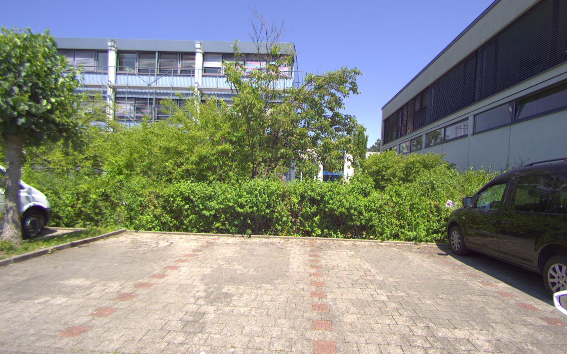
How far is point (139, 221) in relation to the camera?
25.6 ft

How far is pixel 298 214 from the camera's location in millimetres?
7916

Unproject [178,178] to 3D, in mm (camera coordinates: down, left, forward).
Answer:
(-10, 3104, 8447)

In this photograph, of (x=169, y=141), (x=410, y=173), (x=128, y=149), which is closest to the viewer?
(x=169, y=141)

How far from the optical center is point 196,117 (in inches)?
351

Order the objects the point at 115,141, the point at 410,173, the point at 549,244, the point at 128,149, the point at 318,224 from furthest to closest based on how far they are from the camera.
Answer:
the point at 410,173 > the point at 128,149 > the point at 115,141 > the point at 318,224 > the point at 549,244

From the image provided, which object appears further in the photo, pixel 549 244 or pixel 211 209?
pixel 211 209

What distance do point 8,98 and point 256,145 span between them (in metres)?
6.67

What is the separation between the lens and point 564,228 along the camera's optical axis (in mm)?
3644

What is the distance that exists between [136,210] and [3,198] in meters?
3.20

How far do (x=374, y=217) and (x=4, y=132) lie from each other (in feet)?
25.7

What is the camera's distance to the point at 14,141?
5.34m

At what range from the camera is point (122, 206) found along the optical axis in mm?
8216

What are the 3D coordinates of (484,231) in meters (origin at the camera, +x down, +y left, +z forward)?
(0.89, -3.54, 5.18)

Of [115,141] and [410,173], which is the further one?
[410,173]

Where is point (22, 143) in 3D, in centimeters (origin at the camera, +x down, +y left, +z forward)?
(-63, 481, 530)

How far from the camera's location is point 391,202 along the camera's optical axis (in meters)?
7.87

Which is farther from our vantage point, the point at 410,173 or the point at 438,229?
the point at 410,173

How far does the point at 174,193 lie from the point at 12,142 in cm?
340

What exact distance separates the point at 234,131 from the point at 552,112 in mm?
10374

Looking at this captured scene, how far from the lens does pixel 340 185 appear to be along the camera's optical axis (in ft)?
26.3

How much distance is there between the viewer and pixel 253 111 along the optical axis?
7963mm

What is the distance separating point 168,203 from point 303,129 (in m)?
5.39
